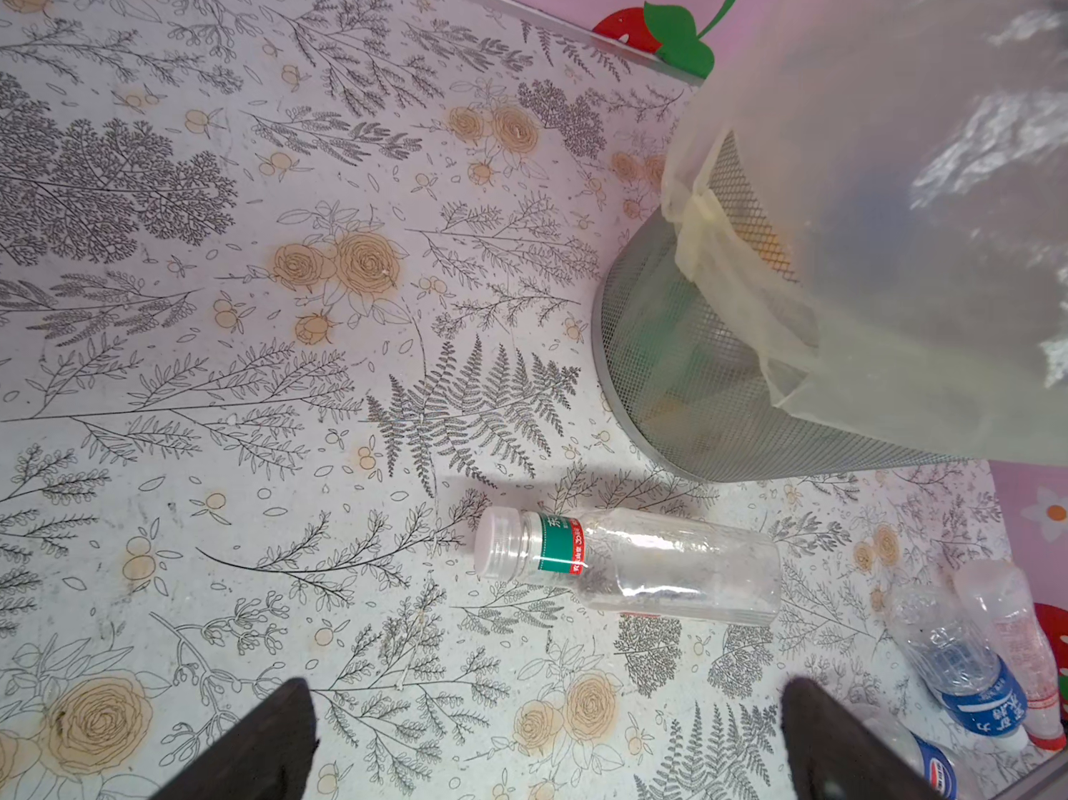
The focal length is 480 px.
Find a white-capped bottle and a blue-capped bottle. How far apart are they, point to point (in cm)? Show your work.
White-capped bottle: at (637, 561), depth ≈ 28.0 cm
Blue-capped bottle: at (970, 681), depth ≈ 41.0 cm
Difference across the image ≈ 33.4 cm
Depth difference = 41.0 - 28.0 = 13.0 cm
Distance = √(difference across the image² + depth difference²) = √(33.4² + 13.0²) = 35.8 cm
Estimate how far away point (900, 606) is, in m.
0.453
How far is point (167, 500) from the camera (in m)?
0.246
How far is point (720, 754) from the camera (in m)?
0.347
